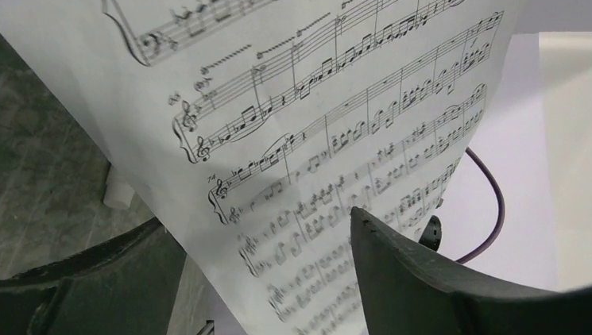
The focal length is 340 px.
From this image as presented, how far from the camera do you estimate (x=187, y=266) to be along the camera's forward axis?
61.7 cm

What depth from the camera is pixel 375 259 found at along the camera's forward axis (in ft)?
0.358

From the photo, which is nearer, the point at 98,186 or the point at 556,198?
the point at 98,186

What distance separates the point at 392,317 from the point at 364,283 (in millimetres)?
30

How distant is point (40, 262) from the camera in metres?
0.249

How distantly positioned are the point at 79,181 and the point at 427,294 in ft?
1.055

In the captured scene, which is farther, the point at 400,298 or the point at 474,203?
the point at 474,203

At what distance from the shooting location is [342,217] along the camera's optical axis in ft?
0.622

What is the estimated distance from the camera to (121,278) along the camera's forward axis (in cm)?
8.5

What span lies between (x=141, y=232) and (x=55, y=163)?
0.223 meters

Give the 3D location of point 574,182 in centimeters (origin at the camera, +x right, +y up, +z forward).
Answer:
(68.5, -3.7, 85.9)

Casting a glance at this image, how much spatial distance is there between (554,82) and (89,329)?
1103mm

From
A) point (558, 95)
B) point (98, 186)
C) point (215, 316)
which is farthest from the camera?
point (558, 95)

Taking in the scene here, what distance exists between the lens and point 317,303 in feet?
0.676

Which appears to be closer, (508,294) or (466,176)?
(508,294)

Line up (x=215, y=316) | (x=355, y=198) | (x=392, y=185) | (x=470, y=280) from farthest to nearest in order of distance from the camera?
(x=215, y=316) → (x=392, y=185) → (x=355, y=198) → (x=470, y=280)

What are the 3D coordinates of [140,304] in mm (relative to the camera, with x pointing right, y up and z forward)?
(-45, -39, 96)

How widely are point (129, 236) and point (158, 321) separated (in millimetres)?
32

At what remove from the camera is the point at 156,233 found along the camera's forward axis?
4.32 inches

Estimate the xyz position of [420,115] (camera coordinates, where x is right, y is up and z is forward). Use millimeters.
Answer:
(70, 29, 195)

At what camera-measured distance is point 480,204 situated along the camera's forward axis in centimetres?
86.2

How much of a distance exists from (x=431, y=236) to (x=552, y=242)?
0.645m

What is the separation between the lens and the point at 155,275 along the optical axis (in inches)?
4.22
